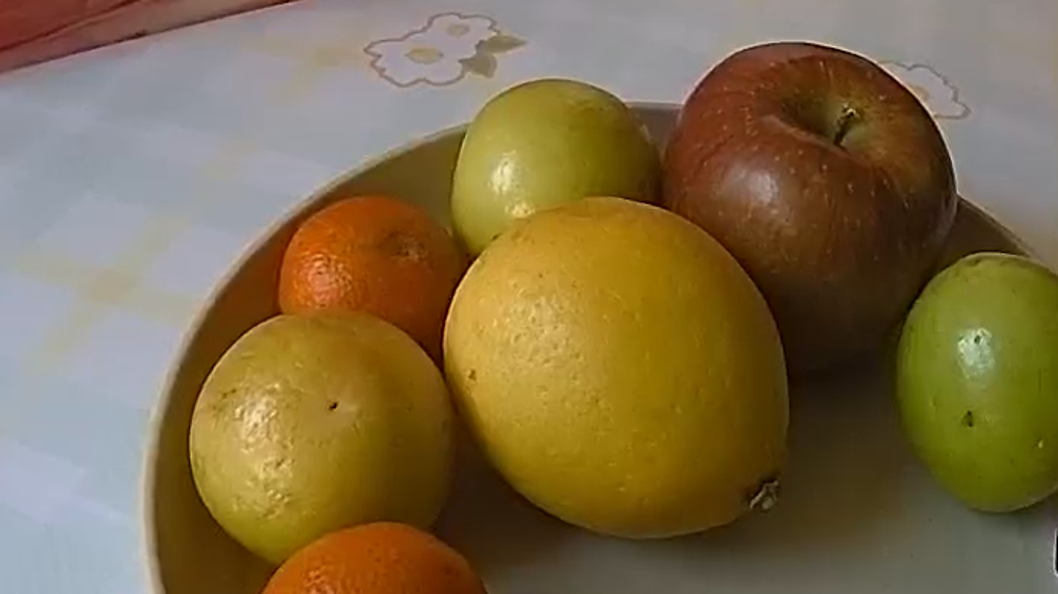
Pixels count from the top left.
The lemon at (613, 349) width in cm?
5.5 centimeters, roughly.

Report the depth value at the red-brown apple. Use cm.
19.5 centimeters from the camera.

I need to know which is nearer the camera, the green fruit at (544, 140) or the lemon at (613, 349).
The closer one is the lemon.

